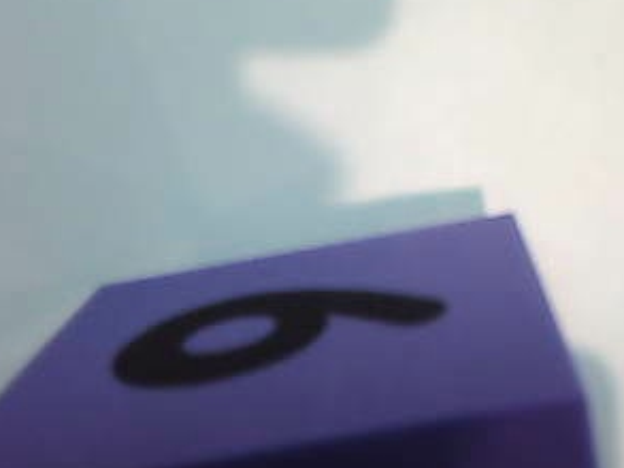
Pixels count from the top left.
Can you tell how far the spot at 228,462 is from the camera? Measure in centimetres.
6.9
Can you tell how far the spot at 371,347 is from the camera? Measure in centimetres.
8.3
Can you tell how far the spot at 360,390 is from the camera? Measure in centimetres.
7.5
Can you tell how far the spot at 414,281 is from the camera? Measure in centimetres.
10.0
Can you tell how far the spot at 416,54 is from the camera? Measure in centimetres.
12.5
Can you tell how far the spot at 550,403 is from the camera? Measure in centimetres.
6.7
I need the actual distance from the spot at 228,462 to the spot at 371,347, not the on-screen one. Measure in centimetres.
1.9
